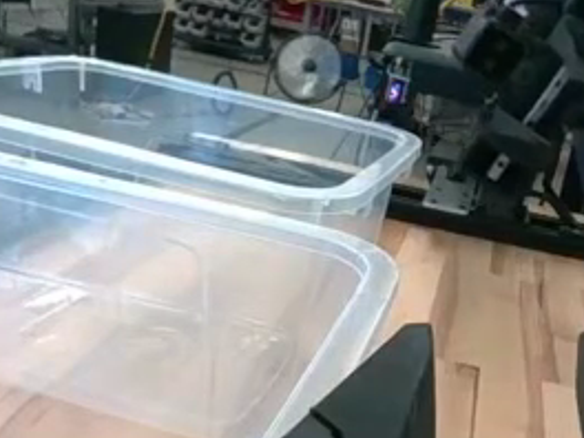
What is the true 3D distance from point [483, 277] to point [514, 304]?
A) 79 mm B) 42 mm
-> B) 42 mm
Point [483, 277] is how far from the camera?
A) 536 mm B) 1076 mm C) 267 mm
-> A) 536 mm
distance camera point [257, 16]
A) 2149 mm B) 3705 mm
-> B) 3705 mm
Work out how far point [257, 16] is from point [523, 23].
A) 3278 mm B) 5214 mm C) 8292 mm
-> A) 3278 mm
